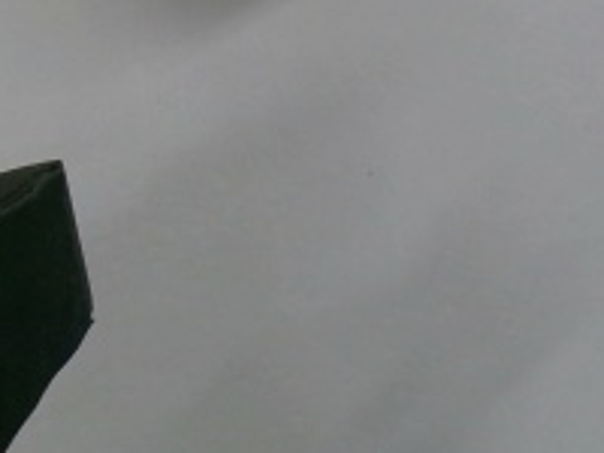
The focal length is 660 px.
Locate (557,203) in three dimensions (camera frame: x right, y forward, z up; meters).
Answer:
(0.077, 0.191, 0.007)

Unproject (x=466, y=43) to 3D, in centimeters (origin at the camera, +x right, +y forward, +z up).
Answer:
(5.7, 22.3, 6.3)

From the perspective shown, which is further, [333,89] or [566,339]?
[333,89]

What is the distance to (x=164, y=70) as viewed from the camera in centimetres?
22.5

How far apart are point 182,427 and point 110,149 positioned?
3.59 inches

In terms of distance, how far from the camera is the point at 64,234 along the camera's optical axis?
0.291ft

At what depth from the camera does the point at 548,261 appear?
7.16 inches

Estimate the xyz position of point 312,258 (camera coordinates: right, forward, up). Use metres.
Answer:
(0.003, 0.187, -0.009)

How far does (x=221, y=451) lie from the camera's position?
0.16m

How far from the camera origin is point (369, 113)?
0.21m

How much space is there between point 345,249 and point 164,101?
80 mm

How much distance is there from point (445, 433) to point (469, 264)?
0.05 meters

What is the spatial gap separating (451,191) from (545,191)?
2.8cm

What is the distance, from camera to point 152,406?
0.17 metres

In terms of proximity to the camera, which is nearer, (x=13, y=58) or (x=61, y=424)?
(x=61, y=424)

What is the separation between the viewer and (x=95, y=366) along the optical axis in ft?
0.58

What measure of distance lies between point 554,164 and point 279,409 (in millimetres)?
111

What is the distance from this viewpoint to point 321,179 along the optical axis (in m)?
0.20

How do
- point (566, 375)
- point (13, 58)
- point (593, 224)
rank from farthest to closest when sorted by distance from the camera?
point (13, 58)
point (593, 224)
point (566, 375)

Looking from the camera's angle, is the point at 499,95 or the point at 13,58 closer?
the point at 499,95

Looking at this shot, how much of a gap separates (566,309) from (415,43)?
0.10m

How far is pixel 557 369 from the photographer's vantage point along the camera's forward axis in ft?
0.55

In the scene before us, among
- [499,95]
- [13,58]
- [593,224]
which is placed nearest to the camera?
[593,224]
